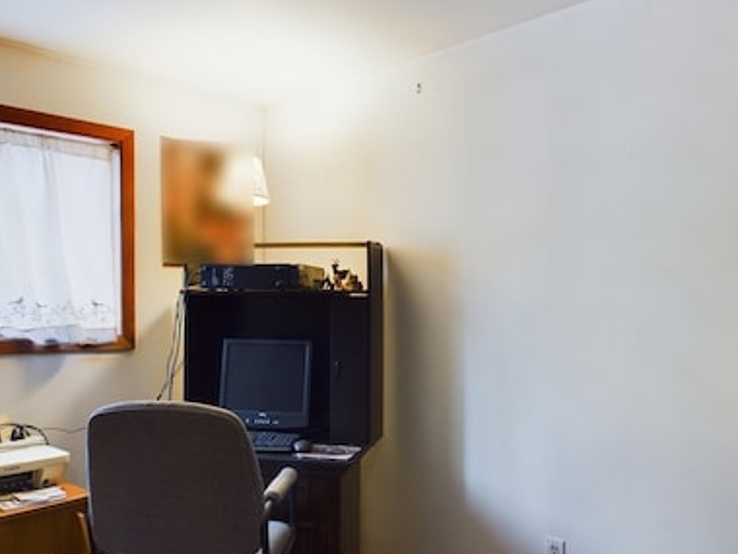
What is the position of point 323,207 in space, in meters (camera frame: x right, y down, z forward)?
(-0.24, -0.37, 3.25)

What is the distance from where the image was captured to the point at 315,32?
2.58m

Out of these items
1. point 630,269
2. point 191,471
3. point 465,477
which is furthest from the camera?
point 465,477

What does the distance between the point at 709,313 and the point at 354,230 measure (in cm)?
164

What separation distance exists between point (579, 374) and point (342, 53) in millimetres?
1720

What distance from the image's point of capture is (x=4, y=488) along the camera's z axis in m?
2.26

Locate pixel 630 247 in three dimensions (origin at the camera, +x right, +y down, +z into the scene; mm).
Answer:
(917, -101, 2183)

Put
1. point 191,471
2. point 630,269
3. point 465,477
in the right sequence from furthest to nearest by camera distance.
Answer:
point 465,477, point 630,269, point 191,471

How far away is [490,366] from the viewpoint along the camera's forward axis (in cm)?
256

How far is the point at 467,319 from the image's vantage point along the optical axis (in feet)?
8.66

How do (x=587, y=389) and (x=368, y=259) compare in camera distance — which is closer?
(x=587, y=389)

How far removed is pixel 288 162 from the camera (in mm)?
3447

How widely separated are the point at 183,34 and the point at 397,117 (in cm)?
101

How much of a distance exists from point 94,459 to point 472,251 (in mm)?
1629

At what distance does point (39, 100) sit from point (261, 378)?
1574mm

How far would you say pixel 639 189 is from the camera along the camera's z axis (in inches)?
85.4

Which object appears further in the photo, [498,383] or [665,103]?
[498,383]

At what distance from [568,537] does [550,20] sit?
1.97m

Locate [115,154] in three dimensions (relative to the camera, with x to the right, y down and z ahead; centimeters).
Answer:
(-123, -59, 298)

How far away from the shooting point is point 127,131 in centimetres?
300

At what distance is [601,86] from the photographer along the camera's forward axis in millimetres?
2267

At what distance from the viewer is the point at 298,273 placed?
8.66ft
